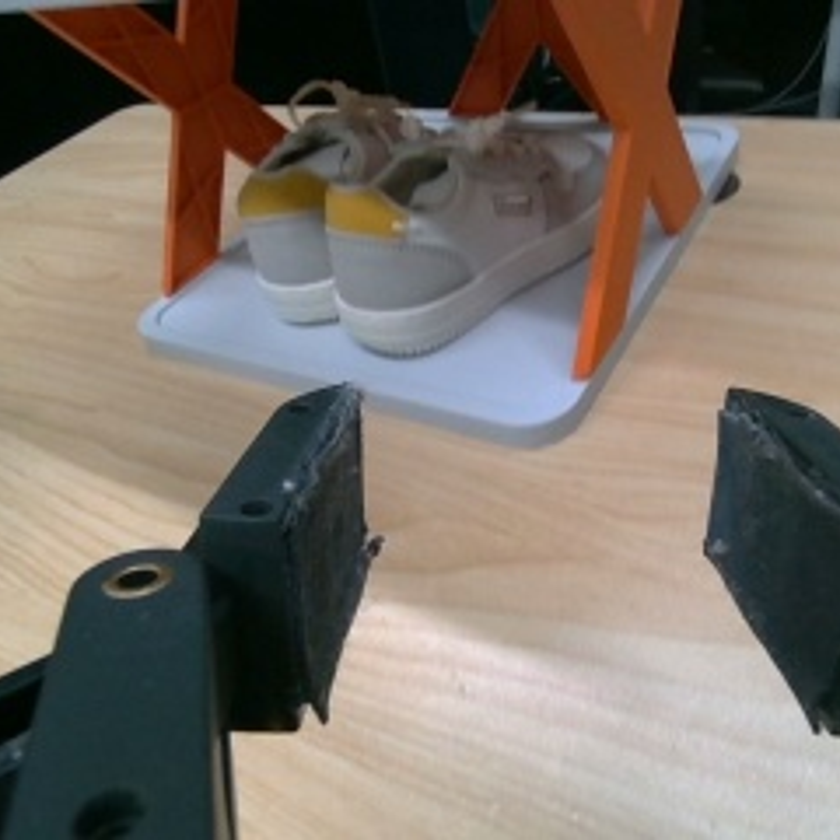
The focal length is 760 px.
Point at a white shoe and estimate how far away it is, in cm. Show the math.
Position in the image: (470, 218)
Edges: (425, 143), (503, 300)
Apparent span = sqrt((503 - 425)^2 + (300 - 143)^2) = 175 px
True span: about 7.4 cm
Depth = focal length * true span / apparent span = 760 * 7.4 / 175 = 32.1 cm
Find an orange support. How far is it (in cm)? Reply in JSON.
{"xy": [173, 68], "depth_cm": 36.8}
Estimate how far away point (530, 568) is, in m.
0.245
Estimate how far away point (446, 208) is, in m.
0.296
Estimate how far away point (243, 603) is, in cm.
7.2
